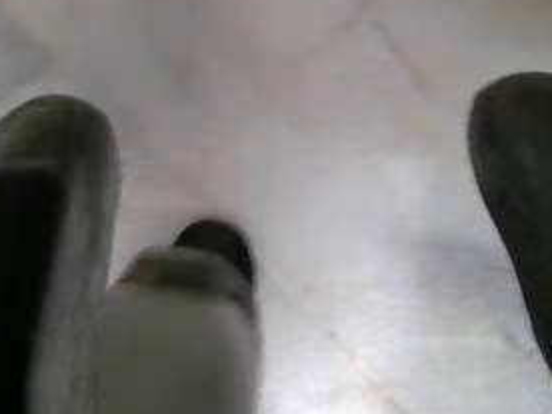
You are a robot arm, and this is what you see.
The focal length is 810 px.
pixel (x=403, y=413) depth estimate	64.3 centimeters
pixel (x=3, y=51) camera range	62.4 centimeters
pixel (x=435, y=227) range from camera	63.3 centimeters
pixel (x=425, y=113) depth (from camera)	62.4 centimeters
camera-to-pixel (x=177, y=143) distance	62.7 centimeters
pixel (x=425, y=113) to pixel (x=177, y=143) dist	19.1 centimeters
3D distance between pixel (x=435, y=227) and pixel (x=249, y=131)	15.9 centimeters
